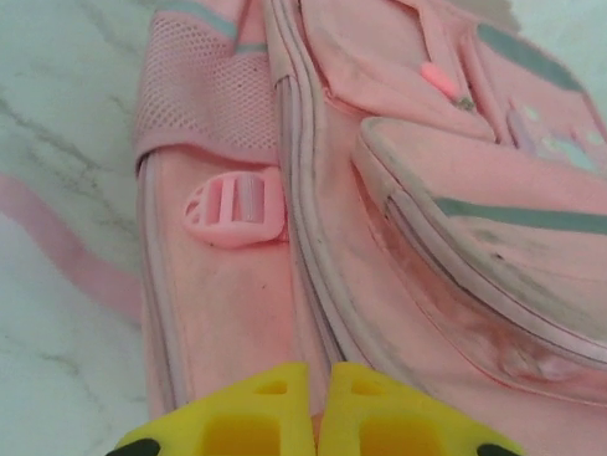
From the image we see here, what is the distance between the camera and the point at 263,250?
0.580 feet

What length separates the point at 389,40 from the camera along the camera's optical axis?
0.285 meters

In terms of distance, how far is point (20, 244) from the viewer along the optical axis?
230 millimetres

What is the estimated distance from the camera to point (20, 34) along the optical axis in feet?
0.942

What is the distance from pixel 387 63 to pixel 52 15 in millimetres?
213

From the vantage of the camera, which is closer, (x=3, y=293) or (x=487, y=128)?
(x=3, y=293)

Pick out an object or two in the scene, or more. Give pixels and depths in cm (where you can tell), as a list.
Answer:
- backpack (412, 129): 20.0 cm
- loose pink strap (15, 210): 23.6 cm
- pink plastic buckle (235, 210): 17.6 cm
- pink mesh side pocket (195, 80)

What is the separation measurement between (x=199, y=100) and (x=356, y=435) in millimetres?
178

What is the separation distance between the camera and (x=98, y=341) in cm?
22.6

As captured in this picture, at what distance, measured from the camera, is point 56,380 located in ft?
0.687

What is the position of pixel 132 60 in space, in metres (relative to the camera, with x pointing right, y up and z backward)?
(-0.112, 0.110, -0.322)

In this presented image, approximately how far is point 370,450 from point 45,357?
18.8cm

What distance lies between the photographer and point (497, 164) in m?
0.208

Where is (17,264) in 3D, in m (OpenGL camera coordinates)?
(-0.132, -0.017, -0.225)

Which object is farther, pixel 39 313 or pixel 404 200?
pixel 39 313

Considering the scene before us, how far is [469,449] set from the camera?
62mm

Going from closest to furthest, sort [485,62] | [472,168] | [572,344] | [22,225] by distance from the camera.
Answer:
[572,344] < [472,168] < [22,225] < [485,62]

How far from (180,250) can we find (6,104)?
0.540 feet
